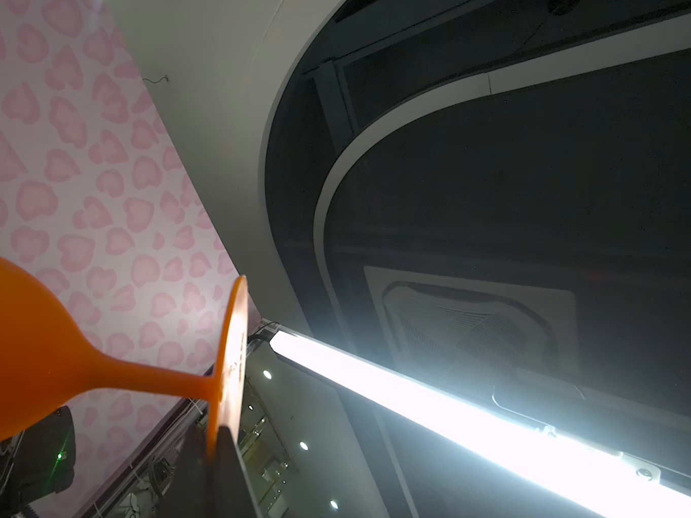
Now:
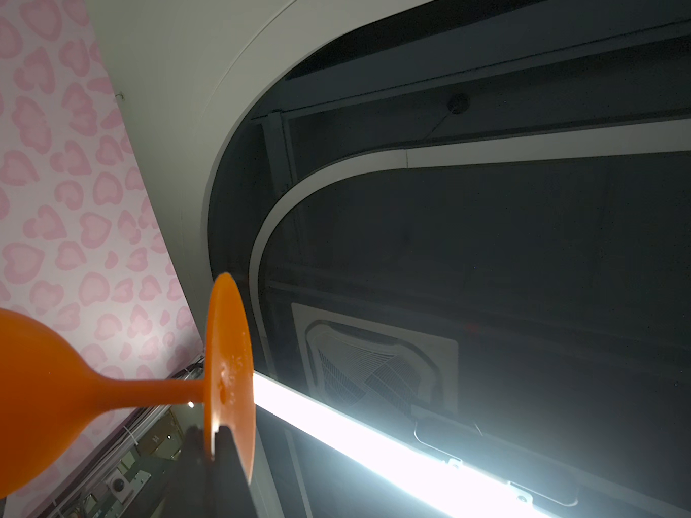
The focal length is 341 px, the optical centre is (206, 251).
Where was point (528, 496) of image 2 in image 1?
[654, 470]
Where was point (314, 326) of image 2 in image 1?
[392, 289]
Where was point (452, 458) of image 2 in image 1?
[546, 426]
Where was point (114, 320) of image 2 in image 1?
[168, 298]
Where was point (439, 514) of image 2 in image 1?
[530, 487]
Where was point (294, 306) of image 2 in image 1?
[367, 269]
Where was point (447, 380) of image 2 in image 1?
[563, 338]
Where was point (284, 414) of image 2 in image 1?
[346, 381]
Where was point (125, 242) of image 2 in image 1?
[169, 222]
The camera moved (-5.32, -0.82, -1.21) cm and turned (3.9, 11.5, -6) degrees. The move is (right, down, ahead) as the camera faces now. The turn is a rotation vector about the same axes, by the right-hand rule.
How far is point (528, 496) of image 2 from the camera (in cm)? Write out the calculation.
Same point in image 1: (654, 470)
Lens distortion: small, but non-square pixels can throw off triangulation
Depth: about 46.4 cm
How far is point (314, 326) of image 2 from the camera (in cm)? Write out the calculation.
Same point in image 1: (392, 289)
Lens distortion: small
Corrected for the turn = (392, 289) rotated by (-3.9, -11.5, 6) degrees = (307, 323)
Shift in x = 307 - 314 = -7 px, too small to triangulate
Depth: about 231.2 cm
